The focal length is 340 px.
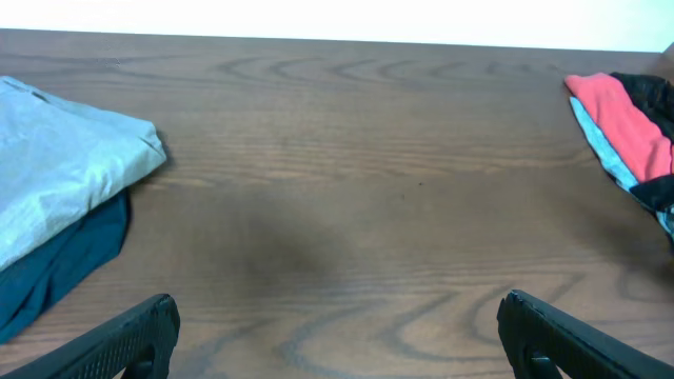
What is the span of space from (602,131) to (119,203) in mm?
795

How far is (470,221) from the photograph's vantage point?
478mm

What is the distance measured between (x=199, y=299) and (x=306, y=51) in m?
0.485

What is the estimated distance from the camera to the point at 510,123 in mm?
617

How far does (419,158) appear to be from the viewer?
53.4 cm

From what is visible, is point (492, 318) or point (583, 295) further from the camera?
point (583, 295)

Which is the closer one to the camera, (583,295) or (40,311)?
(40,311)

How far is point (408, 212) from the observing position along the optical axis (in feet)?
1.550

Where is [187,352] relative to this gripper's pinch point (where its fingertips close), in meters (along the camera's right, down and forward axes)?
(-0.150, 0.128, 0.242)

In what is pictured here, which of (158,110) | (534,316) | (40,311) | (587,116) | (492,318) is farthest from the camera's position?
(587,116)

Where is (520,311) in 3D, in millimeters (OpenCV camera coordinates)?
(45, 30, 84)

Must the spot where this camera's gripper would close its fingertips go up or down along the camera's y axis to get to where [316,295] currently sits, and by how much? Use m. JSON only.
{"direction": "down", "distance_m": 0.086}

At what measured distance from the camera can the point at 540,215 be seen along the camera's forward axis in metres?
0.505

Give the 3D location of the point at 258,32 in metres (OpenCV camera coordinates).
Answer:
(-0.156, -0.302, 0.651)

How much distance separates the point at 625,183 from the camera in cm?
55.9

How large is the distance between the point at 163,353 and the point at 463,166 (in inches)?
20.25

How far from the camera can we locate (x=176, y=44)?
1.995 ft

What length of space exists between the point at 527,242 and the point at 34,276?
57.5 centimetres

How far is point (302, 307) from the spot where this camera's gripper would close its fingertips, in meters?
0.303

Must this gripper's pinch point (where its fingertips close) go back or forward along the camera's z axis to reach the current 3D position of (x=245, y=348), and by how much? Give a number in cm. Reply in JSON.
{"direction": "forward", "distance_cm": 25.2}

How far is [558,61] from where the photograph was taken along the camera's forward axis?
77.0cm

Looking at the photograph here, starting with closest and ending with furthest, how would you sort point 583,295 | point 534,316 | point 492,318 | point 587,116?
point 534,316 < point 492,318 < point 583,295 < point 587,116

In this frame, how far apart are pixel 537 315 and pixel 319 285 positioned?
0.335m

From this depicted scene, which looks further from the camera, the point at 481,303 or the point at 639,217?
the point at 639,217

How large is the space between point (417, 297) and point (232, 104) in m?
0.396

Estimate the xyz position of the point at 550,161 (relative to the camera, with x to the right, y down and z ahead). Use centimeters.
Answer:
(35.5, -4.8, 57.4)

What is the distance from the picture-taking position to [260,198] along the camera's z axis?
0.451 meters
